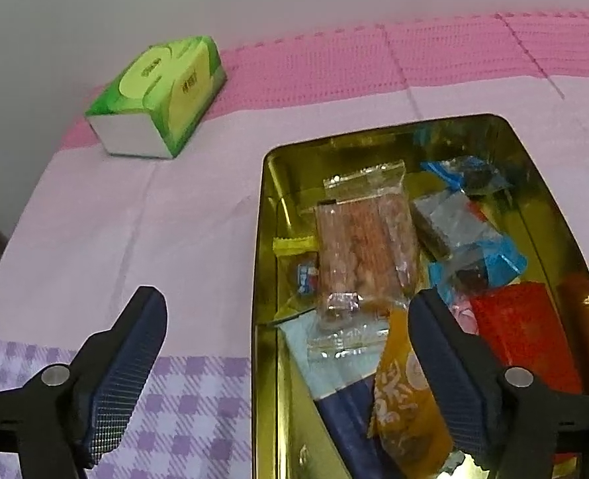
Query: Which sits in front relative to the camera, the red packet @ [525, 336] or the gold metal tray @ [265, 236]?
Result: The red packet
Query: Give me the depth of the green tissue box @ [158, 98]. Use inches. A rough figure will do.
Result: 13 in
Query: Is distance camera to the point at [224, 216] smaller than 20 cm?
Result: No
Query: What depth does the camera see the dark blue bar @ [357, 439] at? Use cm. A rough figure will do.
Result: 19 cm
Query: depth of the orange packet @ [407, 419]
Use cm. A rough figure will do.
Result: 16 cm
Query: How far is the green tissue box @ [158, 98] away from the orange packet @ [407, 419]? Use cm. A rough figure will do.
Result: 32 cm
